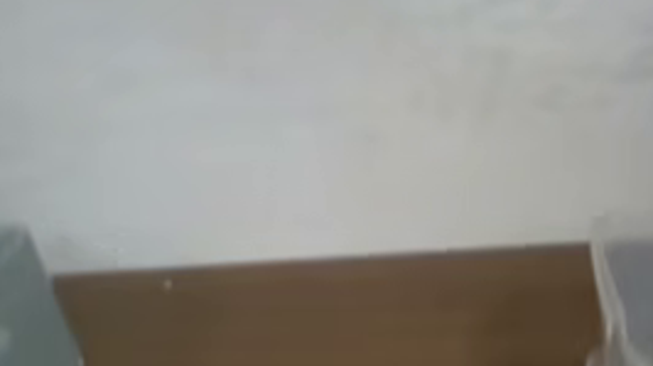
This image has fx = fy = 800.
Q1. depth from camera for the point at (136,57)
A1. Roughly 23.9 inches.

Q2. So how far away from us is the point at (116,114) in this picture?
A2. Roughly 24.7 inches.

Q3. How far does the camera sit from the point at (384,354)?
A3. Roughly 20.3 inches.

